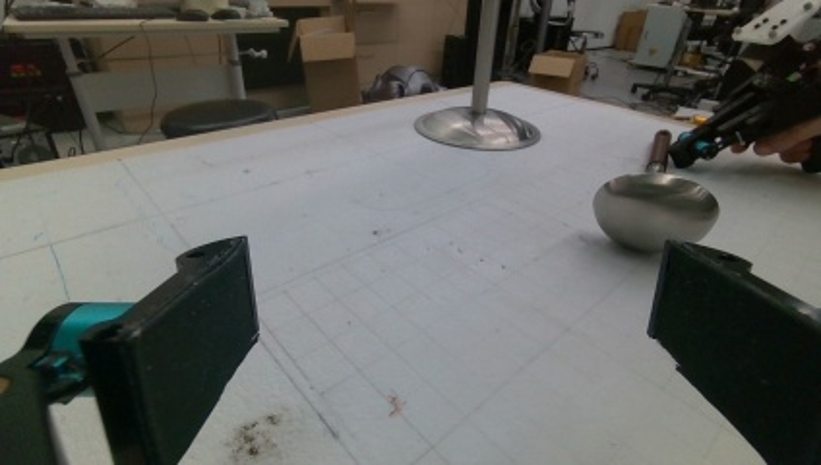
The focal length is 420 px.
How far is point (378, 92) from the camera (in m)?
2.495
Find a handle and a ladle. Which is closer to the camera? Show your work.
Handle: at (663, 144), depth ≈ 45.0 cm
Ladle: at (653, 208), depth ≈ 25.8 cm
Comparison: 25.8 < 45.0
Closer to the camera: ladle
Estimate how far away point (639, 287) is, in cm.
25.6
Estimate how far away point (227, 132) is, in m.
0.461
